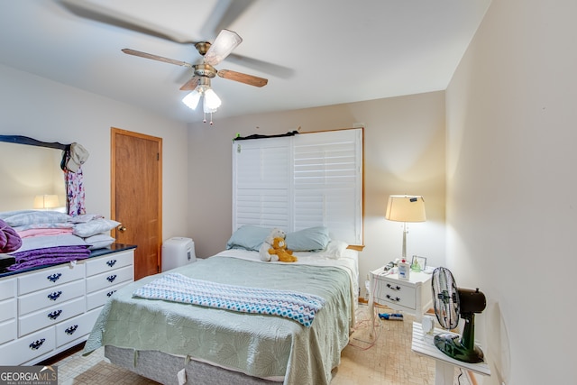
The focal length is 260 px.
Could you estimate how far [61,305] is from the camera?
205 centimetres

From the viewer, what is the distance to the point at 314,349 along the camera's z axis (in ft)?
4.86

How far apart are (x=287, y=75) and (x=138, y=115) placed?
216 centimetres

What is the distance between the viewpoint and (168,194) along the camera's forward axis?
3834 mm

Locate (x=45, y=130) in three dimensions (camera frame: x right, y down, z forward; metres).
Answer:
(-2.32, -0.60, 2.46)

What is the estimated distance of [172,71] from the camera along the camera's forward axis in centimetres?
231

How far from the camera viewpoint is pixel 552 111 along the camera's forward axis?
91 cm

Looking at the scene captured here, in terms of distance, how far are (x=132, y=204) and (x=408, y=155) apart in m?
3.42

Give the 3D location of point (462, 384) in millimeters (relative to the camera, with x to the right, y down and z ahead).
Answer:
(1220, 1350, 1811)

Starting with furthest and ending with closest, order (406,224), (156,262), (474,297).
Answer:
1. (156,262)
2. (406,224)
3. (474,297)

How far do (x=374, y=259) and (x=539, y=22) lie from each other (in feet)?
8.25

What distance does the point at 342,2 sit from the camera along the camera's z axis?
4.76ft

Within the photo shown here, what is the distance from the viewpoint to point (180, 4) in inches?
57.5

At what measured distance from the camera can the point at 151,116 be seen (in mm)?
3531

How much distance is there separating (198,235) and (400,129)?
3.25m

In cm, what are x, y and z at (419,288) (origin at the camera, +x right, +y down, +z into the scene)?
(106, 78, 208)

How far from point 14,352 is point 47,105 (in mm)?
2106

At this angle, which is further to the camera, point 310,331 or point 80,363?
point 80,363

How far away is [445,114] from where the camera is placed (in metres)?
2.72

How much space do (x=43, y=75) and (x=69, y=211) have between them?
1.29 m

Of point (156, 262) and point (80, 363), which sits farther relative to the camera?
point (156, 262)

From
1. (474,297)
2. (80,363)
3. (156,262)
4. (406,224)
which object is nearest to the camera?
(474,297)
